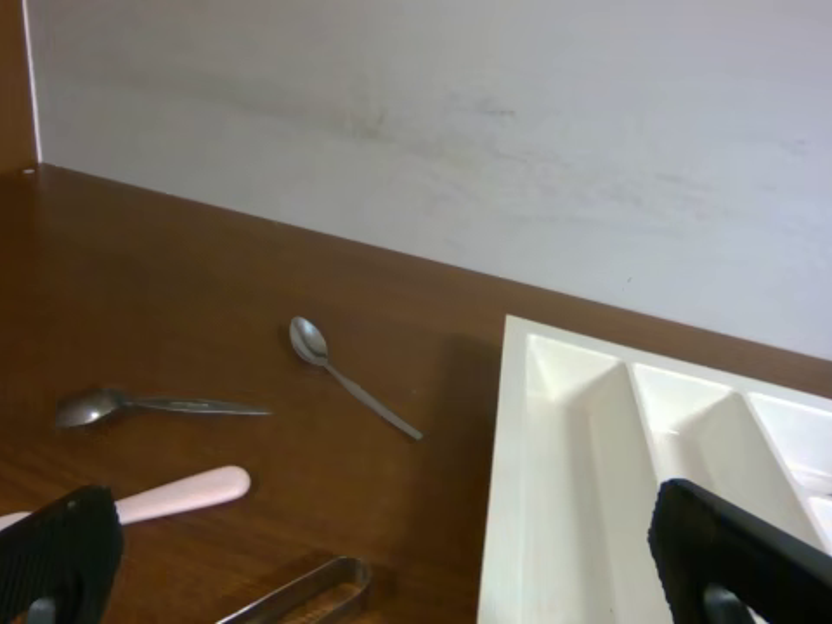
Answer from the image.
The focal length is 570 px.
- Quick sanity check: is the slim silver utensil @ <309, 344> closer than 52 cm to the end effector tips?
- Yes
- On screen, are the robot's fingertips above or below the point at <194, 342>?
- Below
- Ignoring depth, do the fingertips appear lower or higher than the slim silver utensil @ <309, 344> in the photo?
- Lower
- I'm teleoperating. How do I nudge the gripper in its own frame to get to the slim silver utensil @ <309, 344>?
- Left by 6.3 cm, down by 14.2 cm, forward by 31.2 cm
